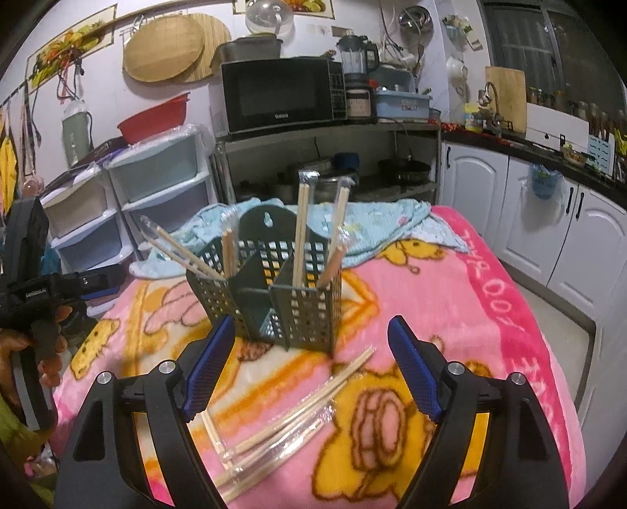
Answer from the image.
Q1. What distance separates point x=439, y=159 from the metal shelf at pixel x=327, y=131?
A1. 0.801 meters

Q2. Tell me how far into the scene point x=179, y=130 sits, measured from the camera.
A2. 0.594 meters

Q3. The metal shelf at pixel x=327, y=131 is how far from the camera?
A3. 0.807 meters

Q4. What is the distance between the camera and point x=383, y=294?
A4. 0.356 meters

Q5. What's the distance to point x=193, y=149 from the camera position?
A5. 0.684 meters

Q6. I'd like the distance from the camera to point x=230, y=433.
A6. 0.194 meters

Q7. Which of point x=310, y=446 and point x=439, y=159 is the camera farther from?
A7. point x=439, y=159

